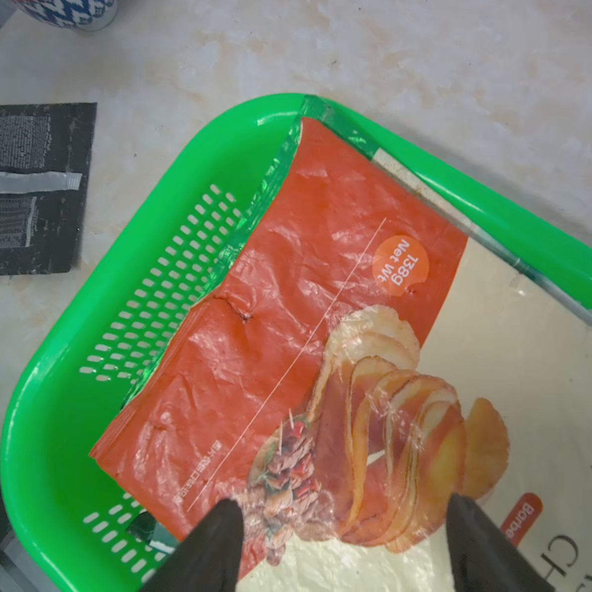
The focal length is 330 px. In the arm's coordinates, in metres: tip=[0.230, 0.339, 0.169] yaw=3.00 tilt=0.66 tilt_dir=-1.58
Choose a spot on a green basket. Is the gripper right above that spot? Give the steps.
Green basket: at (48, 410)
Where the gripper would land: (360, 461)
Error right in the image: about -0.163 m
Error up in the image: about 0.018 m
Image right, in the arm's axes = (cos(yaw), sin(yaw)) = (cos(3.00), sin(3.00)) = (-0.990, 0.141)
Image up, in the arm's axes = (-sin(yaw), cos(yaw)) = (-0.141, -0.990)
Move = error right * image right + error up * image up = -0.163 * (-0.990, 0.141) + 0.018 * (-0.141, -0.990) = (0.159, -0.041) m
New position = tip + move = (0.230, 0.339) + (0.159, -0.041) = (0.389, 0.298) m
Distance to move = sqrt(0.159^2 + (-0.041)^2) = 0.164 m
Lined up (within 0.02 m)? 0.164 >= 0.02, so no
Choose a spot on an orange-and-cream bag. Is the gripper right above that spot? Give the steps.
Orange-and-cream bag: at (288, 307)
Where the gripper would land: (360, 461)
Error right in the image: about -0.033 m
Error up in the image: about 0.065 m
Image right, in the arm's axes = (cos(yaw), sin(yaw)) = (cos(3.00), sin(3.00)) = (-0.990, 0.141)
Image up, in the arm's axes = (-sin(yaw), cos(yaw)) = (-0.141, -0.990)
Move = error right * image right + error up * image up = -0.033 * (-0.990, 0.141) + 0.065 * (-0.141, -0.990) = (0.024, -0.069) m
New position = tip + move = (0.230, 0.339) + (0.024, -0.069) = (0.254, 0.270) m
Distance to move = sqrt(0.024^2 + (-0.069)^2) = 0.073 m
Lined up (within 0.02 m)? 0.073 >= 0.02, so no
